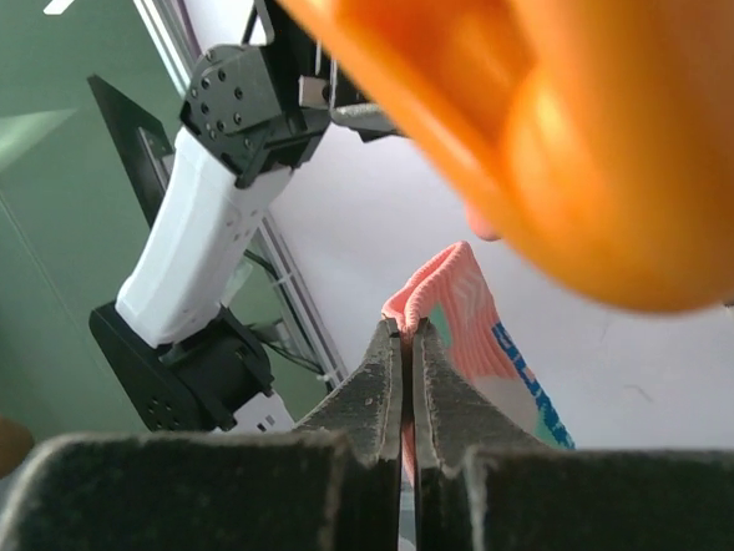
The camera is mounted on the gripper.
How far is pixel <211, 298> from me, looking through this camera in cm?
41.9

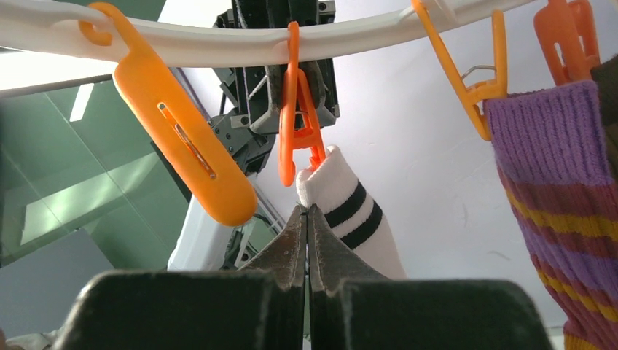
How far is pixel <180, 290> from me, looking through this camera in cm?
3.3

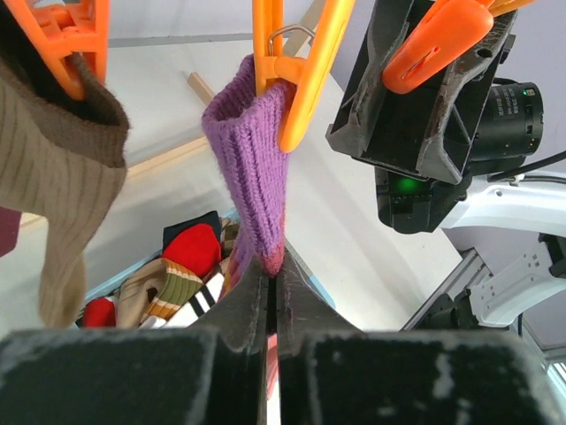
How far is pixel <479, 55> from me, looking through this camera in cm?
19.4

